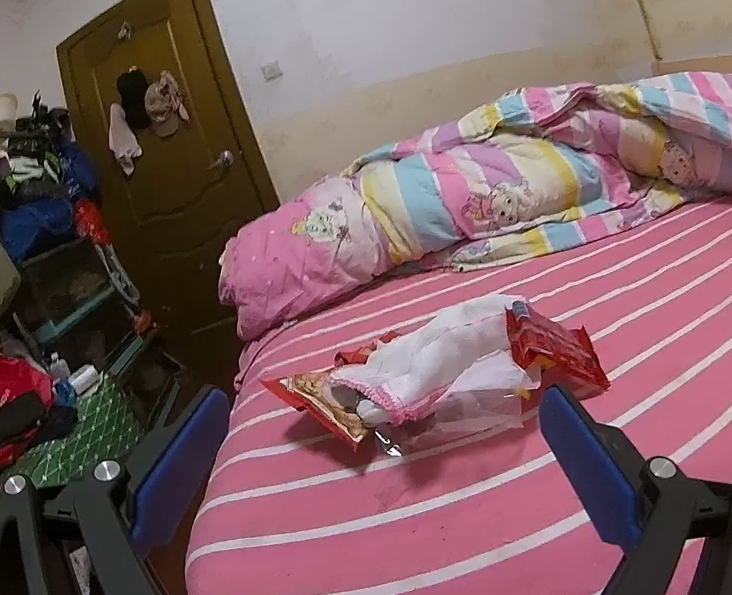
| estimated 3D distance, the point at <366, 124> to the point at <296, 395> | 1.56 m |
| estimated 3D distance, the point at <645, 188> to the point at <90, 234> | 2.02 m |
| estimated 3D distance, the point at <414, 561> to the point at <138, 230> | 1.92 m |
